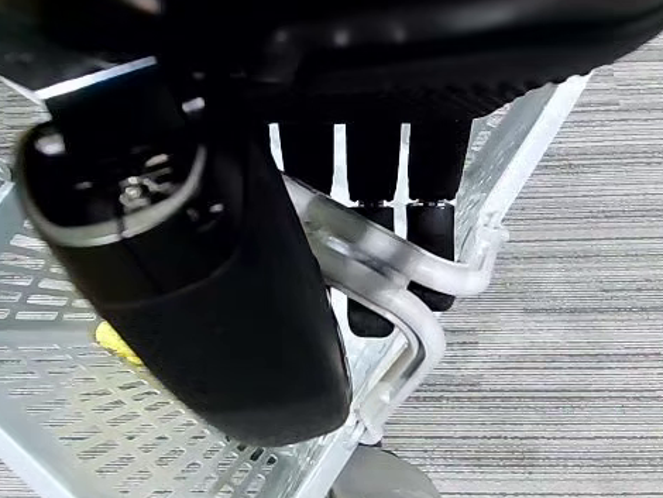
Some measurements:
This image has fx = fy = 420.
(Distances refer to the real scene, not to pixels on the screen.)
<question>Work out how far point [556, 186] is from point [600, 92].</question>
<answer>17.9 cm</answer>
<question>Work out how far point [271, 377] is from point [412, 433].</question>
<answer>53.8 cm</answer>
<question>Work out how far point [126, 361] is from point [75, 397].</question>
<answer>5.7 cm</answer>
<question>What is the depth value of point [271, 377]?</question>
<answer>7.8 cm</answer>
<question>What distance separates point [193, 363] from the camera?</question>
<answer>7.1 cm</answer>
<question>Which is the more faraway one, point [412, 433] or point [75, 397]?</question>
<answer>point [412, 433]</answer>
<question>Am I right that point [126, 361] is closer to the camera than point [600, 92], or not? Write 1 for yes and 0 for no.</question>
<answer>1</answer>
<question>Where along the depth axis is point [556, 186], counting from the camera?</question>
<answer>63.0 cm</answer>
